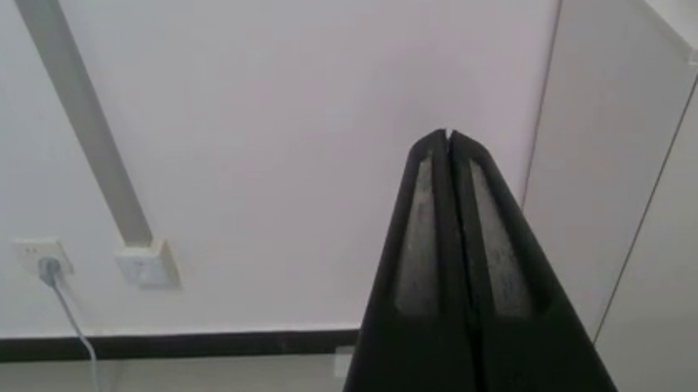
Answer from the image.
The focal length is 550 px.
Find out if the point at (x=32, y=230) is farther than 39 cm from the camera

Yes

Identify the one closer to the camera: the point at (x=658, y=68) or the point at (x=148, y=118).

The point at (x=658, y=68)

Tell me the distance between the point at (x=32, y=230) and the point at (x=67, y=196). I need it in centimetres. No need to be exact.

Approximately 9 cm

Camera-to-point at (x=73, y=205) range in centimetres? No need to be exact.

Approximately 77 cm

